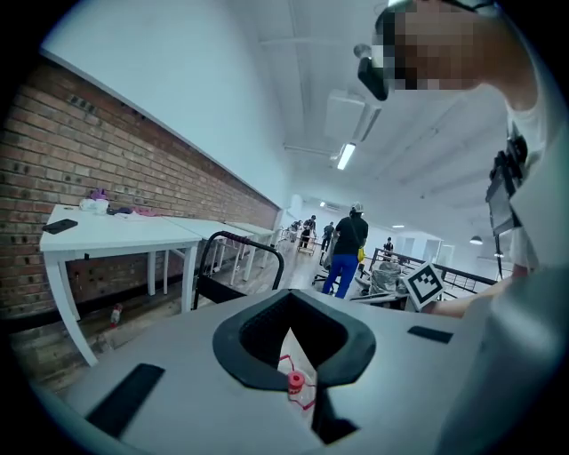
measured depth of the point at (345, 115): 1.51 m
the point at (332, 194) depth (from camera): 4.12 m
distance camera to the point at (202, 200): 1.35 m
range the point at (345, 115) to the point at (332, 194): 2.75 m
